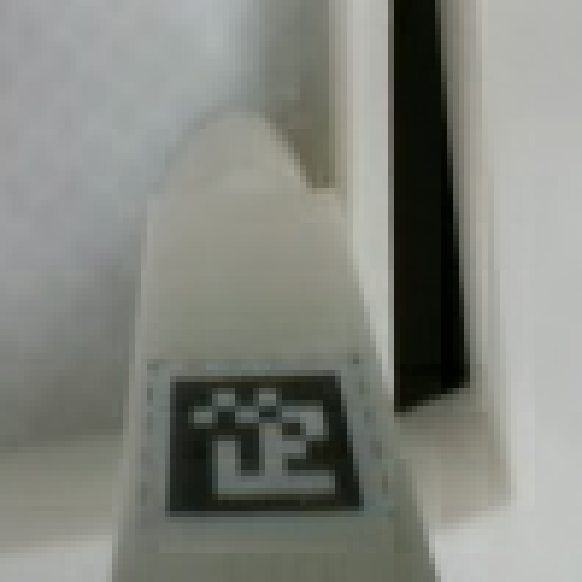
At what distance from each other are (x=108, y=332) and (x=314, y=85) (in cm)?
4.9

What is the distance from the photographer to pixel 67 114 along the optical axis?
17.5 centimetres

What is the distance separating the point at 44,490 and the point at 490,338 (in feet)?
0.281

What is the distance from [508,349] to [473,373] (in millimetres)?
25

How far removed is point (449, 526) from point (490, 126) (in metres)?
0.042

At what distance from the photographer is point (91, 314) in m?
0.183

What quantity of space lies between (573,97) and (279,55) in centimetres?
5.2

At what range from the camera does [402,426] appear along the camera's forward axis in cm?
19.2

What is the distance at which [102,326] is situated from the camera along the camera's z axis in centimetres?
18.3

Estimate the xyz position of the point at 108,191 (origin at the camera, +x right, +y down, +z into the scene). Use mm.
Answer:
(-35, -11, 178)

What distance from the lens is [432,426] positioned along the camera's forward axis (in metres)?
0.189

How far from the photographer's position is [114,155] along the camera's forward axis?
17.7 cm

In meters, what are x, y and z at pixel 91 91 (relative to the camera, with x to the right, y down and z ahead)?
(-0.038, -0.021, 0.174)

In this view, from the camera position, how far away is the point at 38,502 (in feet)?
0.572

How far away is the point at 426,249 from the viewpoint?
0.189 metres

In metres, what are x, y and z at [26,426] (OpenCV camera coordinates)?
(-0.054, 0.016, 0.186)

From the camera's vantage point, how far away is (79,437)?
0.186 meters

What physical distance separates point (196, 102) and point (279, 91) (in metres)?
0.016
